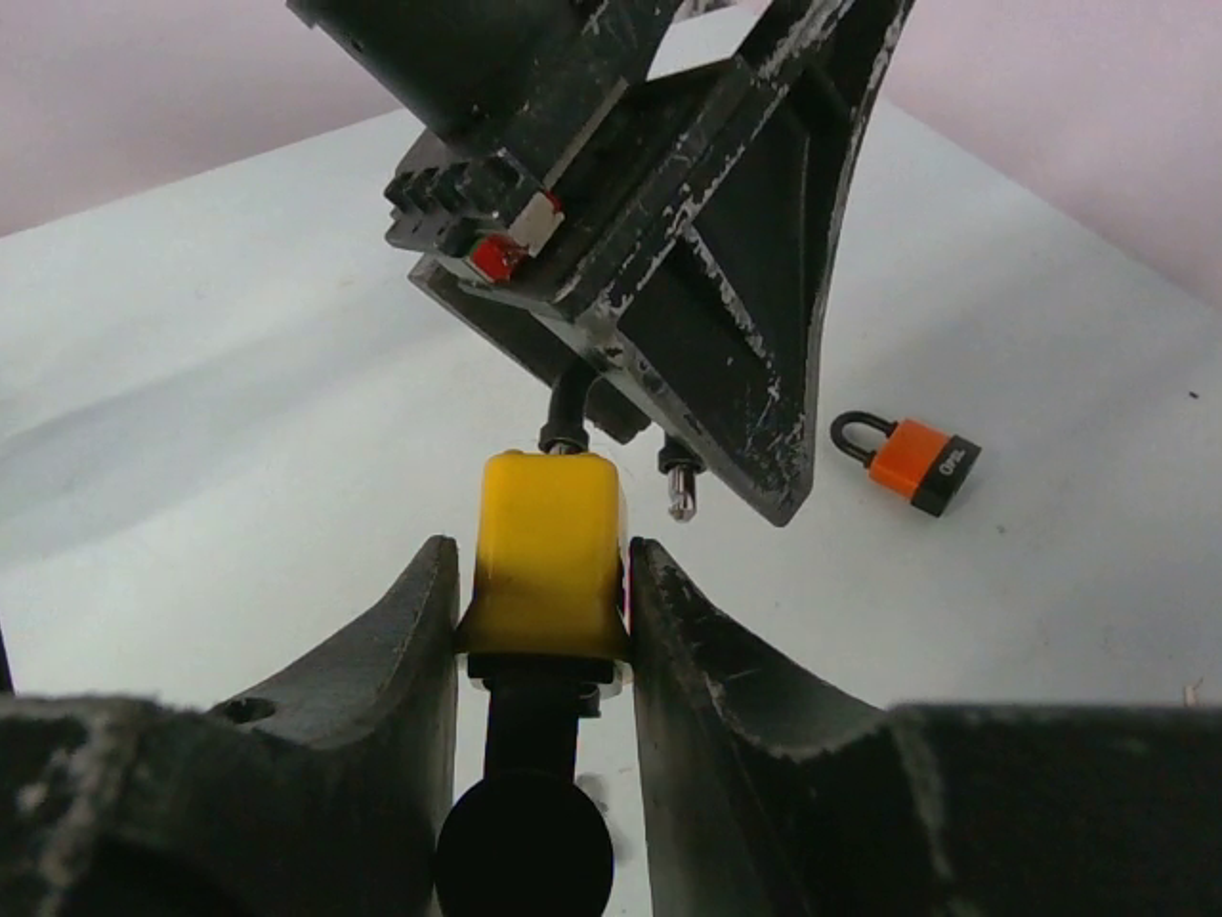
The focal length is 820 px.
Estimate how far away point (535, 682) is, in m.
0.119
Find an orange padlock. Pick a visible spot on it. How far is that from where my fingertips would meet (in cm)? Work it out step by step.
Where the fingertips would meet: pixel (549, 556), depth ≈ 14.9 cm
Orange padlock: pixel (919, 463), depth ≈ 41.9 cm
Forward = object depth − fingertip depth = 41.9 − 14.9 = 27.0 cm
Right of the fingertips ≈ 18.8 cm
Down from the fingertips ≈ -1.6 cm
Straight-line distance = √(forward² + right² + down²) = √(27.0² + 18.8² + (-1.6)²) = 32.9 cm
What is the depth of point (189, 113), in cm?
63.7
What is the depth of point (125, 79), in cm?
59.7
